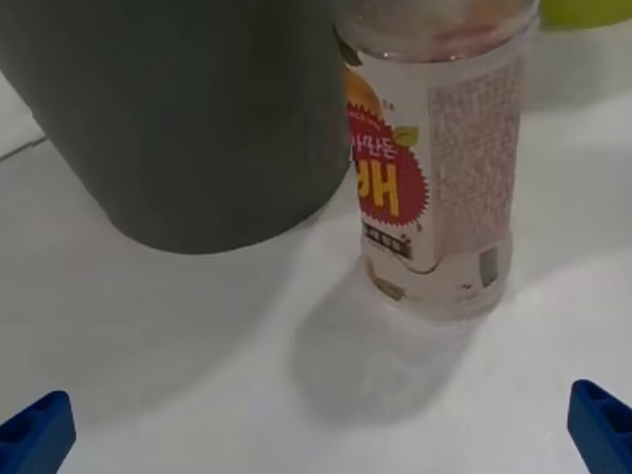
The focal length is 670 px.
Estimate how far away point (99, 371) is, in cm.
30.6
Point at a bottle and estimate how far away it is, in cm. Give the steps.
Location: (439, 2)
Edge pixels: (337, 18), (527, 41)
Size in pixels = √((527 − 337)² + (41 − 18)²) = 191 px
Actual size ≈ 5.9 cm
Distance from the camera = focal length × actual size ÷ size in pixels = 670 × 5.9 ÷ 191 = 20.7 cm
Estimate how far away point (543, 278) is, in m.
0.305
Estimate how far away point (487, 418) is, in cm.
26.5
